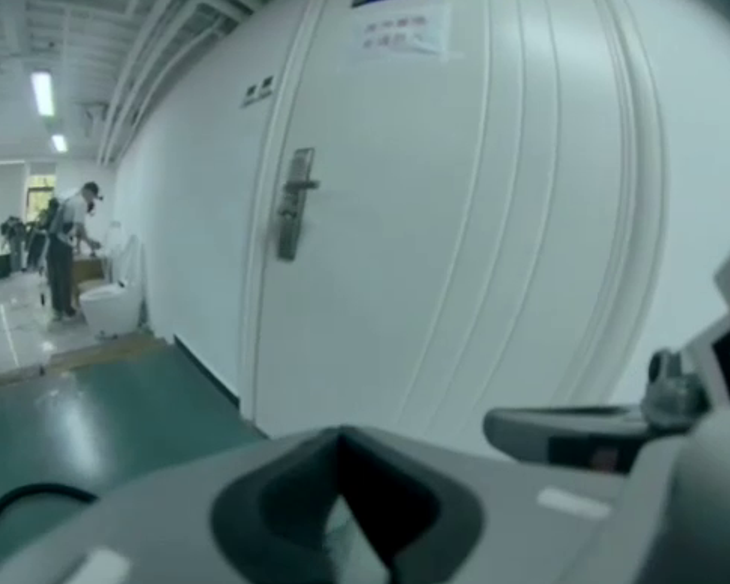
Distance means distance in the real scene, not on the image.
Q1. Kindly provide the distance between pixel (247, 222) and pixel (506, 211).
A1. 83.0 centimetres

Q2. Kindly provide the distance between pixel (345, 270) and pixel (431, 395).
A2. 39.0 centimetres

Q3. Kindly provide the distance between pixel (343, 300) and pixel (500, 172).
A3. 47.7 centimetres

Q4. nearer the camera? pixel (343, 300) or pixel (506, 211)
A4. pixel (506, 211)

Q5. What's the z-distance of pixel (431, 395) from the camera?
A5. 52.6 centimetres

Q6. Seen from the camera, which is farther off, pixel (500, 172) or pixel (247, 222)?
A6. pixel (247, 222)

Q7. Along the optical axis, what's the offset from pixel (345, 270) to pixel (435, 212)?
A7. -11.0 centimetres

